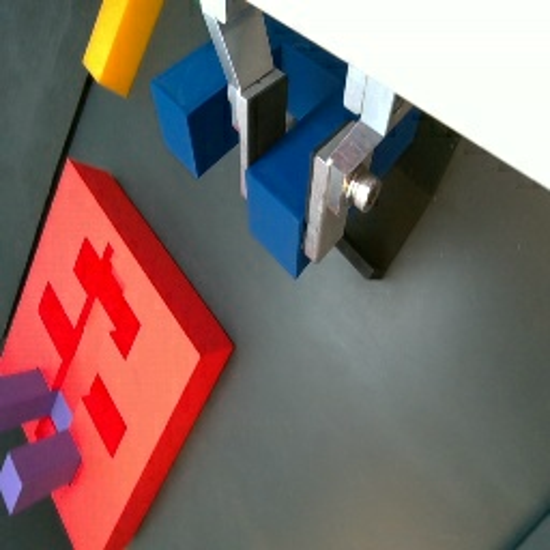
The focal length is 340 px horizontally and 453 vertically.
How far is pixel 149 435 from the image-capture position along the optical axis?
0.297m

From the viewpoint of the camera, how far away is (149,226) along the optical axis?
0.369 m

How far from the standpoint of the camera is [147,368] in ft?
0.980

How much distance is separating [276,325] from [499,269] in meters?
0.170

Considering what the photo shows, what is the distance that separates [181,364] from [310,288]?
0.118m

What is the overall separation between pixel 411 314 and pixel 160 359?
0.679 ft

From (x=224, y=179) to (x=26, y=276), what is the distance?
1.182ft

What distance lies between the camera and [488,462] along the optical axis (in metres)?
0.224

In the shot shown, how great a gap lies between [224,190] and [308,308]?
0.395 feet

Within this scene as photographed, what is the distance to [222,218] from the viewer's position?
0.328 m

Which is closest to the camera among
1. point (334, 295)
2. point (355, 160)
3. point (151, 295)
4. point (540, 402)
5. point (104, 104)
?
point (355, 160)

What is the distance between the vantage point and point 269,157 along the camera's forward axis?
0.150 metres

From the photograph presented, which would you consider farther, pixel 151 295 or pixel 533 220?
pixel 151 295

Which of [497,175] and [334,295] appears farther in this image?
[334,295]

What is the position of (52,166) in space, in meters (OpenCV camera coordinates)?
(-0.287, -0.110, 0.442)

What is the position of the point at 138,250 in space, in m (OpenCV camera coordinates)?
(-0.125, -0.020, 0.322)

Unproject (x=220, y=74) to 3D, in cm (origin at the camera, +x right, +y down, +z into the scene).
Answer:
(-2.6, -8.2, 17.9)

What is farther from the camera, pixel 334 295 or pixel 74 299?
pixel 74 299

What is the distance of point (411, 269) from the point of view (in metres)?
0.249

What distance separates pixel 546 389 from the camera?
211 millimetres

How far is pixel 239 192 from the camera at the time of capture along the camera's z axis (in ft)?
1.046

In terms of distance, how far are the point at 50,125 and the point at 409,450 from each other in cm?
48.6

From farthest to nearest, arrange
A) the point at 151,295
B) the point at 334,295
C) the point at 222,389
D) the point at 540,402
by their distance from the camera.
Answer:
1. the point at 222,389
2. the point at 151,295
3. the point at 334,295
4. the point at 540,402
